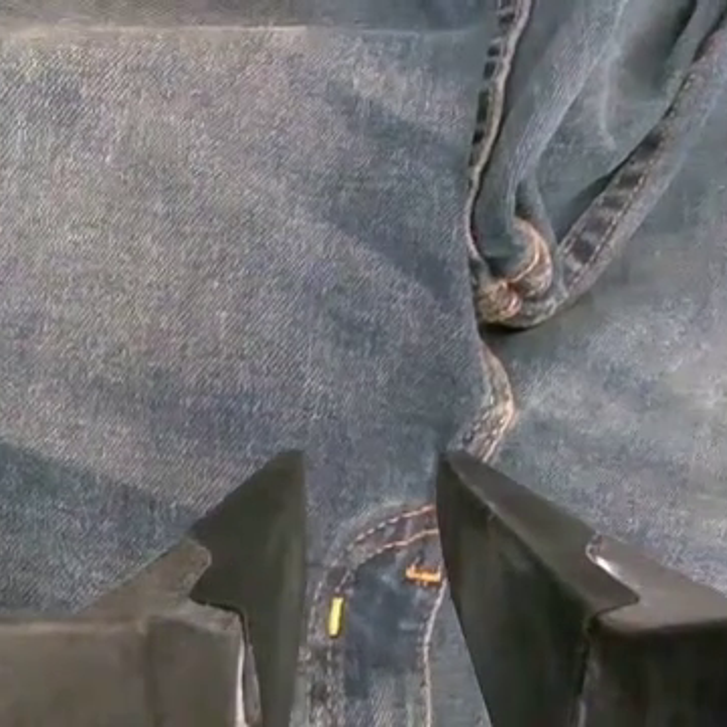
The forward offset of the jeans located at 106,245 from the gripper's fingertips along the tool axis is 44 millimeters.
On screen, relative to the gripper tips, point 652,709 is lower.
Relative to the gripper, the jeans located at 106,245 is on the left.
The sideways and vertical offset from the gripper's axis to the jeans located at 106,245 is 54 millimeters to the left and 33 millimeters up.
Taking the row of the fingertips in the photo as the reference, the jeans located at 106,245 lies above it.
